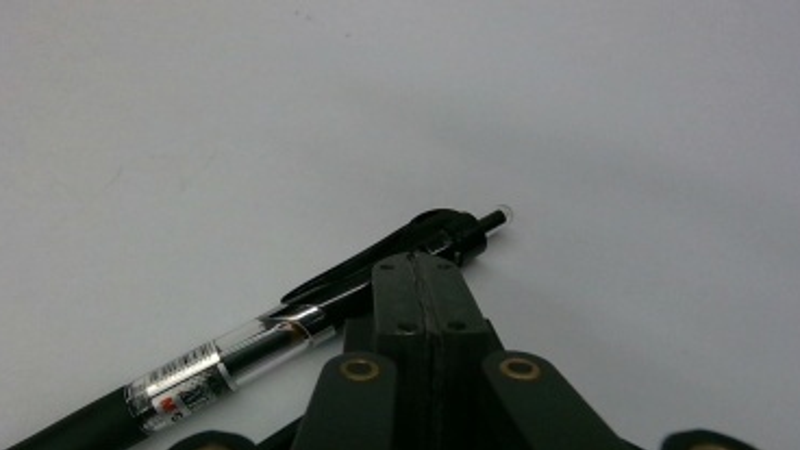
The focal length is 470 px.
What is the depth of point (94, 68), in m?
0.14
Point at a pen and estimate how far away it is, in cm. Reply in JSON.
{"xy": [170, 392], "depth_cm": 9.7}
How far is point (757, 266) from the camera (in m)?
0.12
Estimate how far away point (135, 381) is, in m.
0.10
